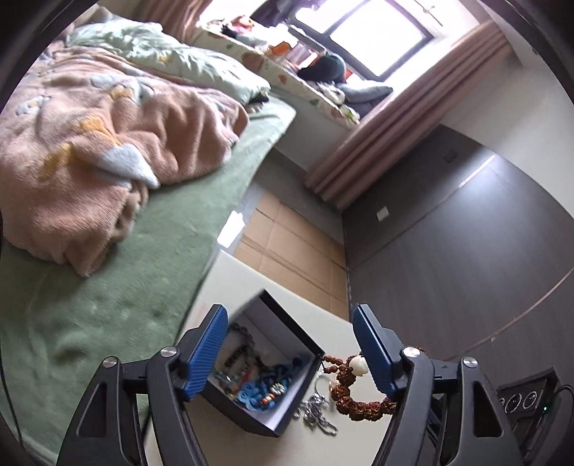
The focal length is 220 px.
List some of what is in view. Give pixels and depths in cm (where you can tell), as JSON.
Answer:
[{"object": "power strip", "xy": [524, 398]}, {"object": "dark wall", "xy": [466, 251], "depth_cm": 70.2}, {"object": "dark open jewelry box", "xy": [287, 343], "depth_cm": 24.6}, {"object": "green sheet", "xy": [107, 304], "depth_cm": 15.8}, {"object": "silver chain", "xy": [315, 411]}, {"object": "brown rough-bead bracelet", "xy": [354, 403]}]

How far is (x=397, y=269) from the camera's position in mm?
1016

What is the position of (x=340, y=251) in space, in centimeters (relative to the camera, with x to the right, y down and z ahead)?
(35.5, 1.7, 147.7)

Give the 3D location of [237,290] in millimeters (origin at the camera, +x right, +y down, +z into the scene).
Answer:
(-66, 53, 277)

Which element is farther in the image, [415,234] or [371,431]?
[415,234]

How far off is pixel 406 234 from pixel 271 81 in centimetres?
134.2

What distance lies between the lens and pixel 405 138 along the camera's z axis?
126.4 cm

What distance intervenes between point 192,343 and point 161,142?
31.2cm

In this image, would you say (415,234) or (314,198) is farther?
(314,198)

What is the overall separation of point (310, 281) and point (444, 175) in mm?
995

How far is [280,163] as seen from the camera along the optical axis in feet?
5.424

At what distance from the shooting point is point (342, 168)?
1.482 meters

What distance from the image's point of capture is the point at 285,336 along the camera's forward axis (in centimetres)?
24.3

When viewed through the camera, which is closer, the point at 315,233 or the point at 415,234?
the point at 415,234

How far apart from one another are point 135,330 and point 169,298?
0.056m

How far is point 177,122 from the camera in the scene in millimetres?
283

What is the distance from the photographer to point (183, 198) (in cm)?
29.9

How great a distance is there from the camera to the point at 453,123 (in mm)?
1067
